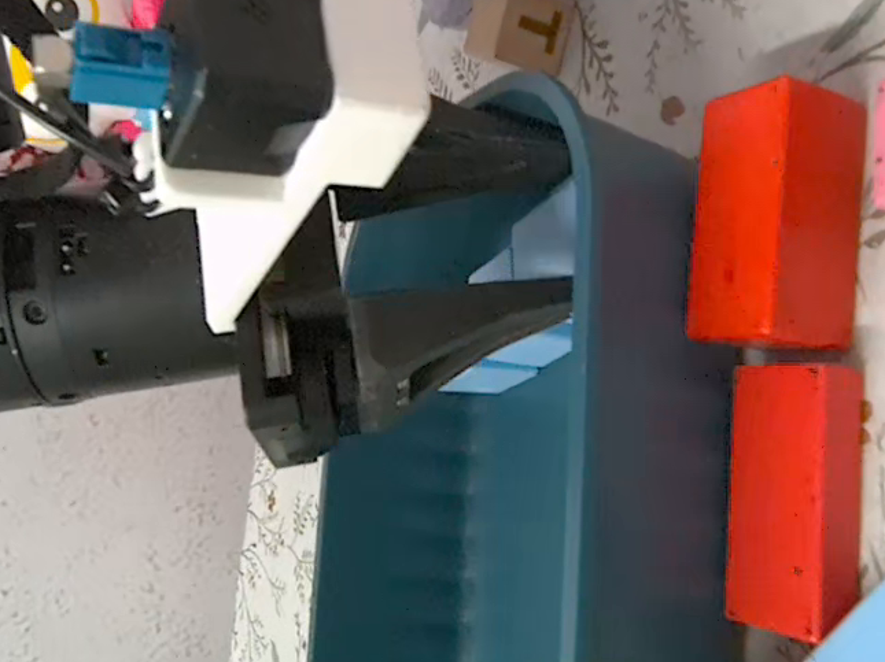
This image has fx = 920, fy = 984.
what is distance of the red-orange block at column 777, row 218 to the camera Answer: 8.7 in.
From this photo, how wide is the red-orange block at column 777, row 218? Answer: 1.5 in.
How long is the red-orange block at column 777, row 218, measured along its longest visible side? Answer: 2.4 in.
